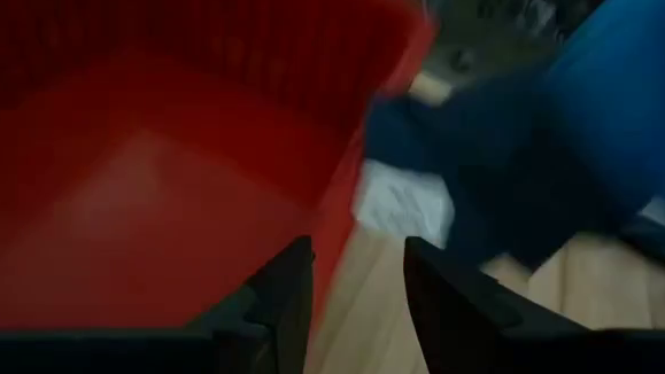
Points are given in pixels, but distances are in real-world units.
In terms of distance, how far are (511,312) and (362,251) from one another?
1.406 ft

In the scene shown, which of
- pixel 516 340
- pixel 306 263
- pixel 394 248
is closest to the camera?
pixel 516 340

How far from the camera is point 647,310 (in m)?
0.556

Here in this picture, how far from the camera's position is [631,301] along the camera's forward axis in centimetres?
55.9

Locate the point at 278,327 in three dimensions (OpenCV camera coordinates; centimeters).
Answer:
(-0.9, 2.3, 6.2)

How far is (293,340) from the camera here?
7.4cm

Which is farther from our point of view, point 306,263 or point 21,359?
point 306,263

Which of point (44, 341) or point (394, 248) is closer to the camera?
point (44, 341)

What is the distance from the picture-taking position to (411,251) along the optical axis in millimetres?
98

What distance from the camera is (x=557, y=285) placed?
1.769ft

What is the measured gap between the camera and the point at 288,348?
0.230 ft

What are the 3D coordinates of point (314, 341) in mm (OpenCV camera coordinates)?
(-20, 169, 403)

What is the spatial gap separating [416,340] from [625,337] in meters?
0.433

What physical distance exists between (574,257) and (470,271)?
622 mm

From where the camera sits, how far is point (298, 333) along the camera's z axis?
0.254 feet

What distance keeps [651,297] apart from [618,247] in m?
0.089

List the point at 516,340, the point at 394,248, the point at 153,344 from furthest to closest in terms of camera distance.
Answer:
the point at 394,248, the point at 516,340, the point at 153,344

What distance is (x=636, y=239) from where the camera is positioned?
0.636 metres

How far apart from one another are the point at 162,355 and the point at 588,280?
0.679 metres

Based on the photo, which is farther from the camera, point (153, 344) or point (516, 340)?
point (516, 340)

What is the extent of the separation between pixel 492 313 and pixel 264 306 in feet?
0.129

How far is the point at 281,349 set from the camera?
0.064 meters

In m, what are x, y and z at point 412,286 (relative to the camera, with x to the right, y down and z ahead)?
(0.021, 0.026, 0.097)
